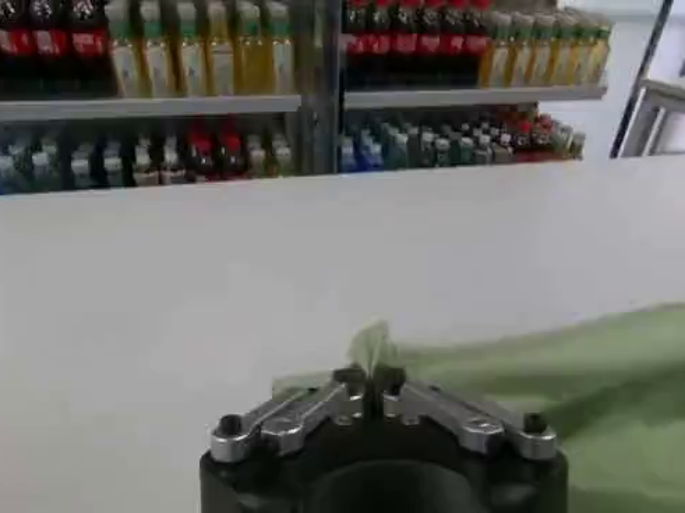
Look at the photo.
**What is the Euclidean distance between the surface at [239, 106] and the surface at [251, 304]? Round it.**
92 cm

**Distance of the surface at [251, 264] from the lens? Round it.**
38 cm

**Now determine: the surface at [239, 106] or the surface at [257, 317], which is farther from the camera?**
the surface at [239, 106]

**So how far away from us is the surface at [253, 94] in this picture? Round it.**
117 cm

